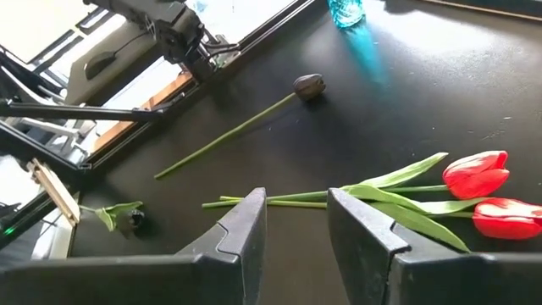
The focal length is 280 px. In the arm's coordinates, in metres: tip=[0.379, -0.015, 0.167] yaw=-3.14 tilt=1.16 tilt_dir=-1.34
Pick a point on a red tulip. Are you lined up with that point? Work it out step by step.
Red tulip: at (475, 174)
Going straight down, the gripper lands at: (389, 303)
Error right in the picture ≈ 0.094 m
Error up in the picture ≈ 0.078 m
Picture right, in the arm's axes = (cos(yaw), sin(yaw)) = (cos(-3.14), sin(-3.14)) = (-1.000, -0.002)
Picture up, in the arm's axes = (-sin(yaw), cos(yaw)) = (0.002, -1.000)
Move = error right × picture right + error up × picture up = 0.094 × (-1.000, -0.002) + 0.078 × (0.002, -1.000) = (-0.094, -0.078) m
Goal = tip + move = (0.379, -0.015) + (-0.094, -0.078) = (0.285, -0.093) m
Length of the move = √((-0.094)² + (-0.078)²) = 0.122 m
Lined up (within 0.02 m)? 0.122 ≥ 0.02, so no
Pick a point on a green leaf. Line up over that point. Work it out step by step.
Green leaf: at (417, 221)
Going straight down, the gripper lands at: (389, 303)
Error right in the picture ≈ 0.041 m
Error up in the picture ≈ 0.058 m
Picture right, in the arm's axes = (cos(yaw), sin(yaw)) = (cos(-3.14), sin(-3.14)) = (-1.000, -0.002)
Picture up, in the arm's axes = (-sin(yaw), cos(yaw)) = (0.002, -1.000)
Move = error right × picture right + error up × picture up = 0.041 × (-1.000, -0.002) + 0.058 × (0.002, -1.000) = (-0.041, -0.058) m
Goal = tip + move = (0.379, -0.015) + (-0.041, -0.058) = (0.338, -0.073) m
Length of the move = √((-0.041)² + (-0.058)²) = 0.071 m
Lined up already (within 0.02 m)? 0.071 ≥ 0.02, so no
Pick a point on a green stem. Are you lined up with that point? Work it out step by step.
Green stem: at (230, 134)
Going straight down, the gripper lands at: (389, 303)
Error right in the picture ≈ -0.185 m
Error up in the picture ≈ 0.276 m
Picture right, in the arm's axes = (cos(yaw), sin(yaw)) = (cos(-3.14), sin(-3.14)) = (-1.000, -0.002)
Picture up, in the arm's axes = (-sin(yaw), cos(yaw)) = (0.002, -1.000)
Move = error right × picture right + error up × picture up = -0.185 × (-1.000, -0.002) + 0.276 × (0.002, -1.000) = (0.186, -0.276) m
Goal = tip + move = (0.379, -0.015) + (0.186, -0.276) = (0.565, -0.291) m
Length of the move = √(0.186² + (-0.276)²) = 0.333 m
Lined up (within 0.02 m)? 0.333 ≥ 0.02, so no
